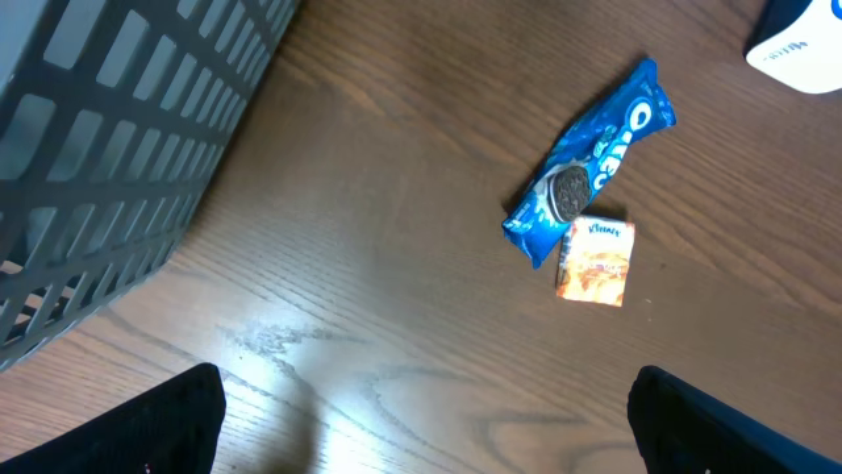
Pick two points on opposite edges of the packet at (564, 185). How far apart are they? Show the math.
True size ~ 17.7 cm
Edge pixels: (512, 241), (659, 86)
Size in pixels = sqrt((659 - 512)**2 + (241 - 86)**2) = 214 px
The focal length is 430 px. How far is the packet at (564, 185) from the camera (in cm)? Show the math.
Depth = focal length * true size / size in pixels = 430 * 17.7 / 214 = 35.6 cm
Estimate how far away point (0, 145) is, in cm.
11.7
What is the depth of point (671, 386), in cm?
8.1
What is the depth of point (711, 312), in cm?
40.9
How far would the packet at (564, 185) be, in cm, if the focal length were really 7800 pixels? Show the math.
Depth = focal length * true size / size in pixels = 7800 * 17.7 / 214 = 645.1 cm
